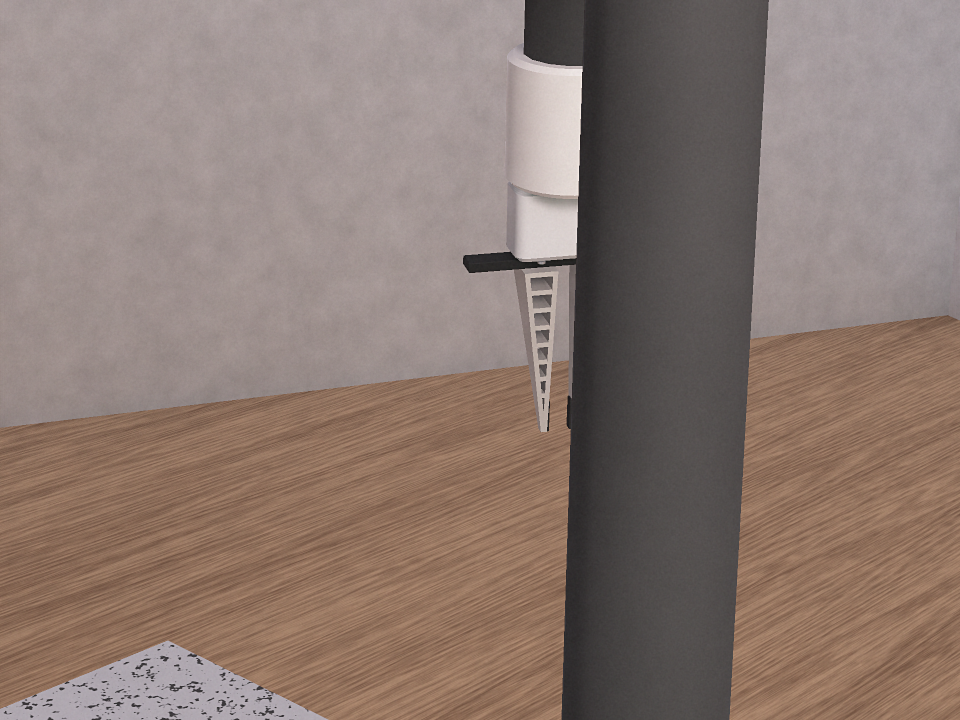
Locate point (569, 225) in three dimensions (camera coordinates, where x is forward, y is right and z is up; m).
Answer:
(1.082, 0.051, 0.076)

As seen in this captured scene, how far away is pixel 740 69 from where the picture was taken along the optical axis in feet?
1.789

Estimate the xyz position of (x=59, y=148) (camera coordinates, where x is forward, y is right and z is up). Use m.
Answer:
(3.392, -0.749, 0.377)

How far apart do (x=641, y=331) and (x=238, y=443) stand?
2933mm

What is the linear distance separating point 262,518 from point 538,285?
2.075 metres

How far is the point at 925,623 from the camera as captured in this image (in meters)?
2.793

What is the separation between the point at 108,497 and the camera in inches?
125.59

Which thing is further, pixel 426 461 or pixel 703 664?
pixel 426 461

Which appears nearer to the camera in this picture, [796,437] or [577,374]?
[577,374]

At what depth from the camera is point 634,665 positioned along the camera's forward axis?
0.582 m

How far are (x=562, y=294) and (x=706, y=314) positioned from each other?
10.976 ft

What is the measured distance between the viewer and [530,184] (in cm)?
105.7

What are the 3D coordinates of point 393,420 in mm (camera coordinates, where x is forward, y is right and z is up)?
(3580, -163, -114)

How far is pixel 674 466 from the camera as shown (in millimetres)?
567

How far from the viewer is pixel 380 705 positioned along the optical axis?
2522 mm

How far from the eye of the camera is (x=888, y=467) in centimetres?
339.8

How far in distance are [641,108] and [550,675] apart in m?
2.131

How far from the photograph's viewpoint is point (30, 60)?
10.914 ft

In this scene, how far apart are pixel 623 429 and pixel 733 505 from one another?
46 mm

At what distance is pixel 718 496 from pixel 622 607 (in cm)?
4.5

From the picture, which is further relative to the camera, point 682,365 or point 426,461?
point 426,461
